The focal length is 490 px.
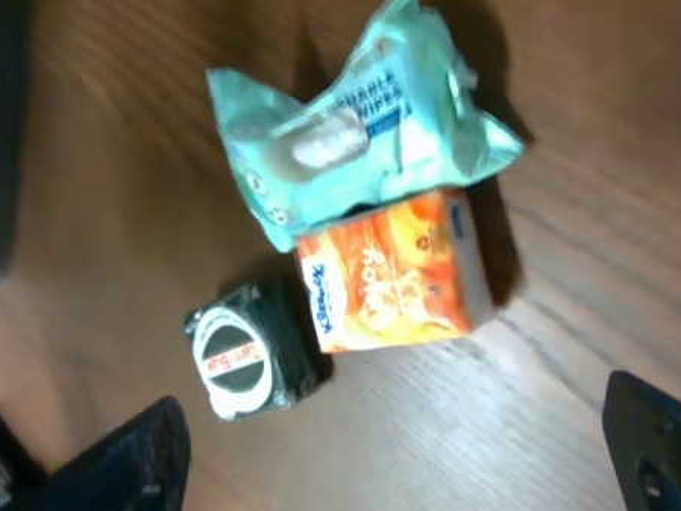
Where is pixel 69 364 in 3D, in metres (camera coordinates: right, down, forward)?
(-0.225, 0.091, 0.429)

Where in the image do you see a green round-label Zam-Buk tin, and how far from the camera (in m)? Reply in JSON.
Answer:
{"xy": [247, 361], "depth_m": 0.252}

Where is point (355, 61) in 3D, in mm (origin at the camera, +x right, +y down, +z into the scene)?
(6, -69, 173)

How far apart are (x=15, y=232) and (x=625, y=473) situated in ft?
1.623

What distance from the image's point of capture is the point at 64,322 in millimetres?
422

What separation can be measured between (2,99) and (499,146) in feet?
1.260

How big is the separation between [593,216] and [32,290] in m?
0.455

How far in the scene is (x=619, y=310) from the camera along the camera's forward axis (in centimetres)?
16.4

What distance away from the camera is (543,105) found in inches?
6.63

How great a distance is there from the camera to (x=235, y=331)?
253 millimetres

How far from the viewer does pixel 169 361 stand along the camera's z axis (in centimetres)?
33.8

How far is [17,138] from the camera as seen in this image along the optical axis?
0.411 metres

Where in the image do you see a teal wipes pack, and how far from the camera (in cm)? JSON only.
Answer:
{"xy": [354, 128], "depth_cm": 18.1}

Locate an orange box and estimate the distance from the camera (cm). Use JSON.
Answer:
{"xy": [393, 285], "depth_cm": 18.4}

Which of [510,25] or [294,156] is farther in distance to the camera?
[294,156]

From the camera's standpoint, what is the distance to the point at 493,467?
205 mm

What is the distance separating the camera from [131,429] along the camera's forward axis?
82 millimetres

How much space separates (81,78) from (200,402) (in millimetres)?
232

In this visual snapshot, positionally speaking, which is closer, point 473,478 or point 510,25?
point 510,25

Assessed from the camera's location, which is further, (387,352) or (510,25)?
(387,352)
